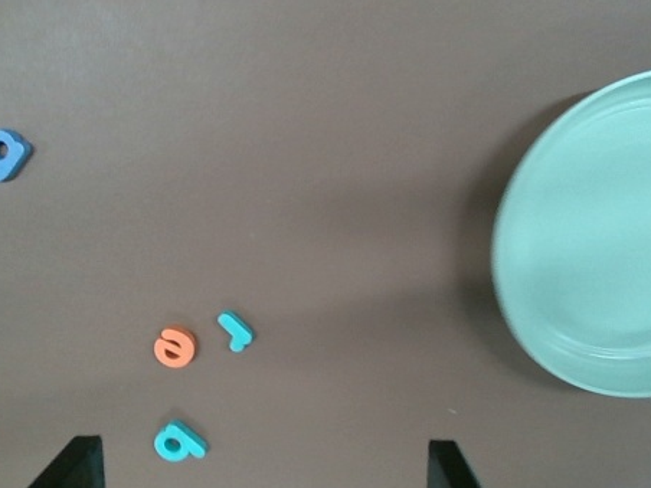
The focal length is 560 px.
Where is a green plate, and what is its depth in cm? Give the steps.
Location: (628, 239)
Endpoints: (628, 78), (628, 396)
Apparent size = 396 − 78 = 318 px
Real size ≈ 19.6 cm
Distance = focal length × real size ÷ apparent size = 560 × 19.6 ÷ 318 = 34.5 cm
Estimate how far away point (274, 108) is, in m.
0.329
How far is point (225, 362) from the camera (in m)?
0.368
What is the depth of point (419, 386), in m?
0.373
